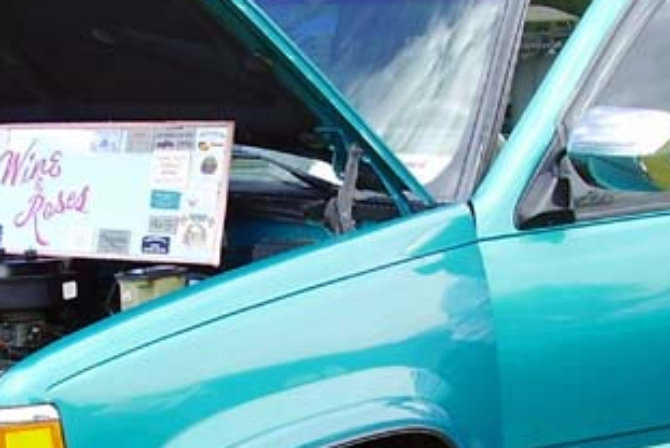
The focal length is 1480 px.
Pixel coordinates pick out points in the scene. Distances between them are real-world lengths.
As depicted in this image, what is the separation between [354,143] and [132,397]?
2.85ft

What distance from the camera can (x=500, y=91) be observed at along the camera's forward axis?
350cm

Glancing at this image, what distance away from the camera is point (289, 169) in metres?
3.59

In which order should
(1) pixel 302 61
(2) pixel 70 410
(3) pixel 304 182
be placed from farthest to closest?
(3) pixel 304 182 → (1) pixel 302 61 → (2) pixel 70 410

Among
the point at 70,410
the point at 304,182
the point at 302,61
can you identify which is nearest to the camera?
the point at 70,410

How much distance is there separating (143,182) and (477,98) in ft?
2.67

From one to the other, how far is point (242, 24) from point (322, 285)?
540 millimetres

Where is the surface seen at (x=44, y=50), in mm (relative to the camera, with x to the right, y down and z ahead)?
(-768, -456, 3917)

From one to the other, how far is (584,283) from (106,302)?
1.16m

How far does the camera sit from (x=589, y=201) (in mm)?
3419

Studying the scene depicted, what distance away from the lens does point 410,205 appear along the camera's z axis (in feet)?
10.7

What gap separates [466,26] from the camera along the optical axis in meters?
3.67

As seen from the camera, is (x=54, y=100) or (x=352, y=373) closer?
(x=352, y=373)

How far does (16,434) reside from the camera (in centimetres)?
246

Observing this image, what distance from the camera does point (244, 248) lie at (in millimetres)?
3588

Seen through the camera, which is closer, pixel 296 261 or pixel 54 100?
pixel 296 261

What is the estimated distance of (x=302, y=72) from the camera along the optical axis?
304cm

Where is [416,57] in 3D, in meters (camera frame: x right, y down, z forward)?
(0.20, -0.41, 3.69)

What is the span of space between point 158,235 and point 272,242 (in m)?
0.29

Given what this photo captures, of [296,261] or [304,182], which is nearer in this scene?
[296,261]

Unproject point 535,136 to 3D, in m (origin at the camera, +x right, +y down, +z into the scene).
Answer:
(0.45, -0.20, 3.39)

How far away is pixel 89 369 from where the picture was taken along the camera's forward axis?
101 inches

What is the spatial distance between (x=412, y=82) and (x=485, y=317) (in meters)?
0.71
